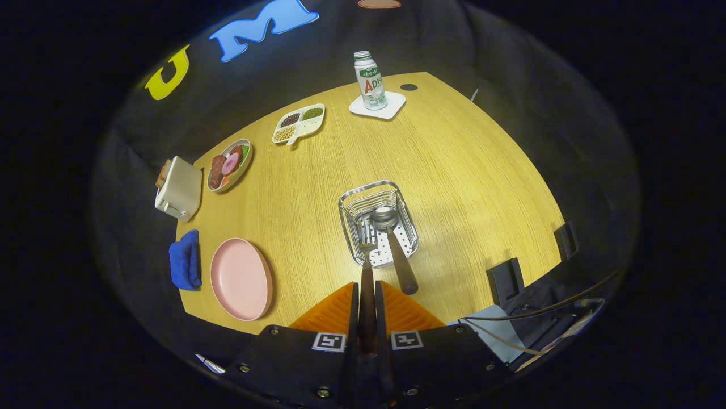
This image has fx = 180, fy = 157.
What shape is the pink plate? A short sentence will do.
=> The pink plate is round, though the wide lens makes it look oval.
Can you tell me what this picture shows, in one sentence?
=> A gripper reaches over a wooden table holding a wire basket with utensils, a pink plate, a toaster, a blue cloth, dishes of food and a bottle.
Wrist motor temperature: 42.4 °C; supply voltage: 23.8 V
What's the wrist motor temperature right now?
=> It's 42.4 °C.
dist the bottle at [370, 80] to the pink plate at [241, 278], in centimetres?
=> 60.0 centimeters
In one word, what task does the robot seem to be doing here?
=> Tidying
